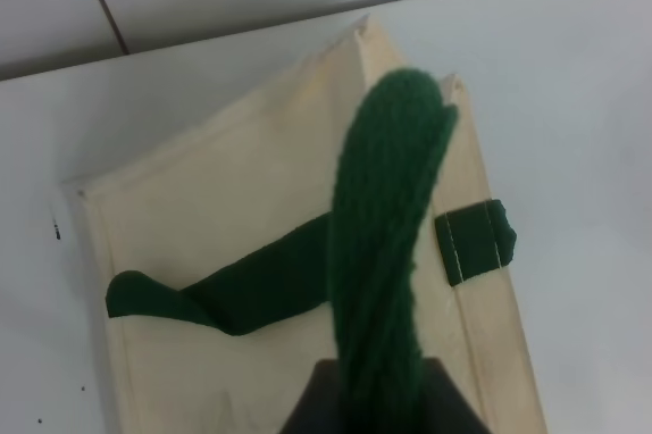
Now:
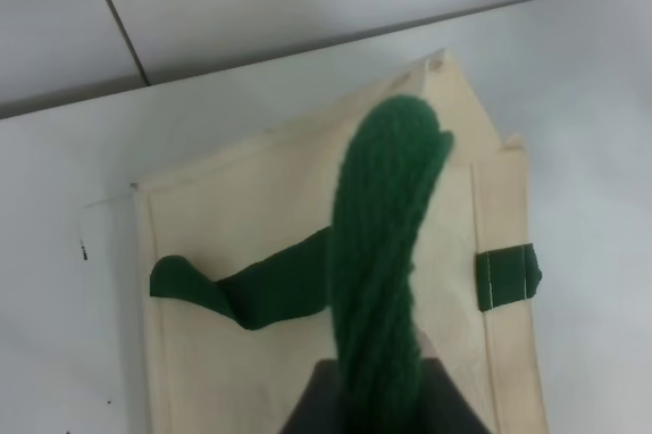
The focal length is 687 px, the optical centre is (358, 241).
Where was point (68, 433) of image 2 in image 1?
[40, 422]
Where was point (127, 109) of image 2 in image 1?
[104, 78]
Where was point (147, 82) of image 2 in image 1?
[124, 50]
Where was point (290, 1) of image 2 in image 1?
out of view
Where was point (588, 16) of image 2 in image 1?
out of view
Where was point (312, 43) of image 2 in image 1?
[304, 11]
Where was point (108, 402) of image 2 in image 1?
[83, 390]
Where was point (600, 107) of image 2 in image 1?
[606, 86]
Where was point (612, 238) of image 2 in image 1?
[615, 224]
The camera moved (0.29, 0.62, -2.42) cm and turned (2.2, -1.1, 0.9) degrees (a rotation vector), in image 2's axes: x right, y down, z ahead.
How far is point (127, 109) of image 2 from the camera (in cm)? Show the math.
Match in image 1: (104, 78)
Lens distortion: small
Without the rotation = (104, 78) rotated by (-2.2, 1.1, -0.9) degrees = (119, 110)
Disparity in x = 119 − 127 = -8 px, too small to triangulate
Estimated depth ≈ 47.6 cm
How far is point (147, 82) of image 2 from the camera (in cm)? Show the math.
Match in image 1: (124, 50)
Lens distortion: small
Without the rotation = (124, 50) rotated by (-2.2, 1.1, -0.9) degrees = (138, 83)
Disparity in x = 138 − 147 = -9 px, too small to triangulate
Estimated depth ≈ 49.5 cm
